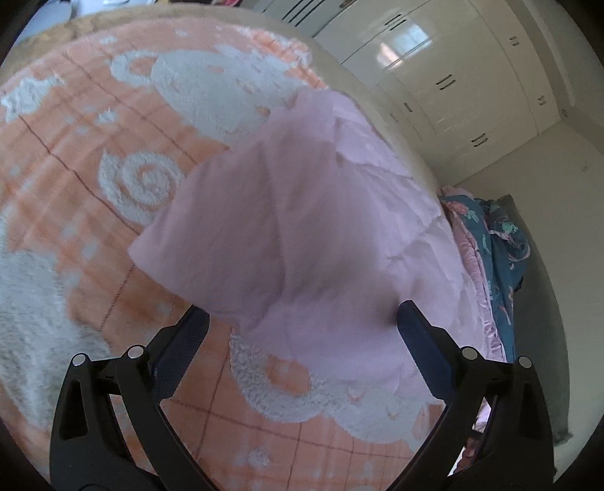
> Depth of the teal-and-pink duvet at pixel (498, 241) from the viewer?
~101.0 centimeters
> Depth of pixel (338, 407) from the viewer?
~13.7 centimeters
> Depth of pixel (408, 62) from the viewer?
~162.9 centimeters
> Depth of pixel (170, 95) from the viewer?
~17.1 centimeters
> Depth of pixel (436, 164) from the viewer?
~235.5 centimeters
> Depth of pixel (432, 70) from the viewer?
~159.4 centimeters
